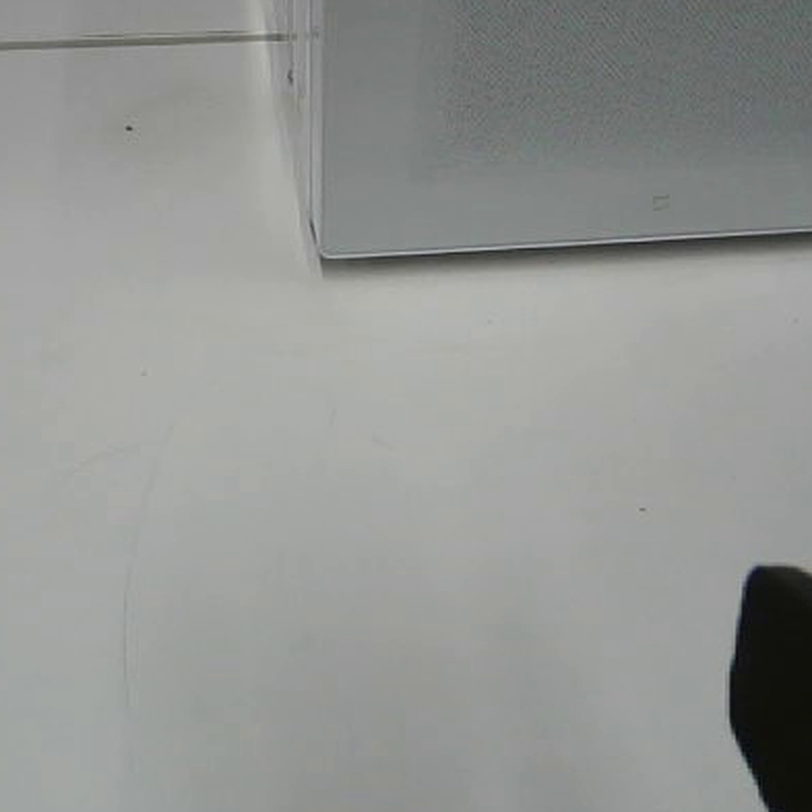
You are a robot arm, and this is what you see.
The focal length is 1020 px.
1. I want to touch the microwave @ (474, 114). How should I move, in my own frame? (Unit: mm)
right: 73, then up: 40, then forward: 413
